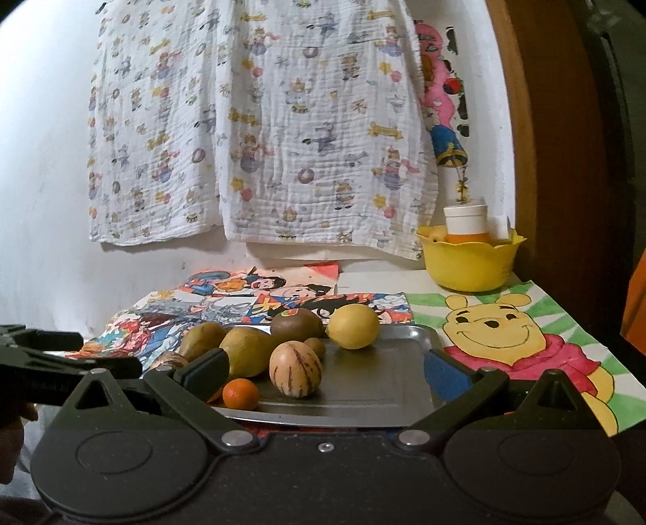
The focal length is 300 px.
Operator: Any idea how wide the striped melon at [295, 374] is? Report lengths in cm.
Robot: approx. 4.9 cm
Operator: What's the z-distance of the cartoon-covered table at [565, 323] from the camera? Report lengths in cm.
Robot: approx. 33.4 cm
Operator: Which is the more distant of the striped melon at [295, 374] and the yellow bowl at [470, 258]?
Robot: the yellow bowl
